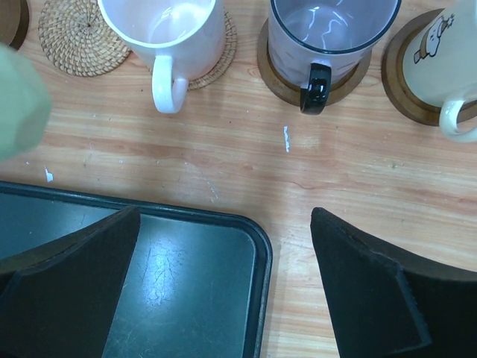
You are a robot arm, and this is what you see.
Measured from the fingertips, the white cup seen at (154, 24) is 0.23 m away.
I need to move sideways to line up with the woven coaster seen at (78, 41), and the move is 0.16 m left.
The forward offset of the tan coaster seen at (284, 89) from the gripper's fingertips along the approach axis is 0.16 m.
